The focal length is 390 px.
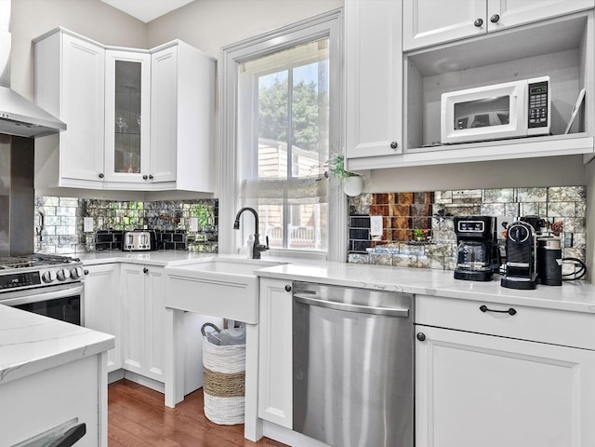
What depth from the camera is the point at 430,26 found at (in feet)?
6.41

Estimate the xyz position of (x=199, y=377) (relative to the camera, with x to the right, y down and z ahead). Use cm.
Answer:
(-70, 109, 280)

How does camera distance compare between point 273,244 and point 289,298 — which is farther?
point 273,244

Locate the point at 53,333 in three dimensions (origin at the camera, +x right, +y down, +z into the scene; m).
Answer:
(-0.58, 0.26, 0.94)

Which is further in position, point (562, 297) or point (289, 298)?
point (289, 298)

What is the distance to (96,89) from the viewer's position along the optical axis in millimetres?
3051

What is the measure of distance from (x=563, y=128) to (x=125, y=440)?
110 inches

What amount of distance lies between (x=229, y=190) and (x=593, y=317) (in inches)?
97.0

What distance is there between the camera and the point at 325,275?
6.48ft

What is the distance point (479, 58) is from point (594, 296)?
1.28 m

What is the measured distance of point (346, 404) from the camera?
185 cm

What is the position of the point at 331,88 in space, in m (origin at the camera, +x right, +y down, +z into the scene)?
(0.23, -0.91, 2.65)

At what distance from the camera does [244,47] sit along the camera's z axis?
10.1 ft

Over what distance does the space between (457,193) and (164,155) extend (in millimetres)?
2169

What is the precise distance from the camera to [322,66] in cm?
277

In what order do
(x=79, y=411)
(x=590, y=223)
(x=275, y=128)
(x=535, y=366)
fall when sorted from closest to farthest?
(x=79, y=411) < (x=535, y=366) < (x=590, y=223) < (x=275, y=128)

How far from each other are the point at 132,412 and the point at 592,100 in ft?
9.57

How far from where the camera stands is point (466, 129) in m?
1.88

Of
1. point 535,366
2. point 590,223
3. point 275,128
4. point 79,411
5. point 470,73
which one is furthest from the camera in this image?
point 275,128

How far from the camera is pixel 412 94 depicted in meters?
2.15

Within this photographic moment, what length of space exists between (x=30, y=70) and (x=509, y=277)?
3475 millimetres

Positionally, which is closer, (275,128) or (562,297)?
(562,297)

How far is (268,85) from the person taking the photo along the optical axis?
3059mm
